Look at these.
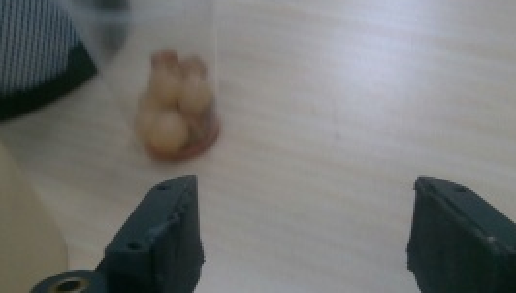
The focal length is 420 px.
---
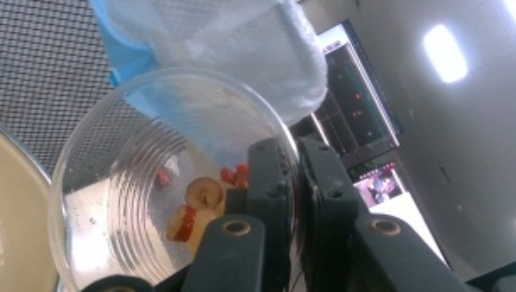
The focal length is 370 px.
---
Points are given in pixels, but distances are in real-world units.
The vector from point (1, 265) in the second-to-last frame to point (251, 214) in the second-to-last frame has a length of 10.7 cm.
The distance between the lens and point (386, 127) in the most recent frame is 179.2 cm.
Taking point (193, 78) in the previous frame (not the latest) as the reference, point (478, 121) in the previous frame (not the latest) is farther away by 3.5 cm.
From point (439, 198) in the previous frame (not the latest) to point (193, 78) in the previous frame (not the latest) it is 14.2 cm.
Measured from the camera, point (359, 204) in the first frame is 20.7 cm away.
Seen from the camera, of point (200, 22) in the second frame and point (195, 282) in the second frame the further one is point (200, 22) in the second frame.
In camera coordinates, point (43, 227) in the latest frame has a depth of 16.8 cm.
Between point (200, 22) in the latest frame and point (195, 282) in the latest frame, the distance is 13.0 cm.
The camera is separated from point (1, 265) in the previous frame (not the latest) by 14.5 cm.
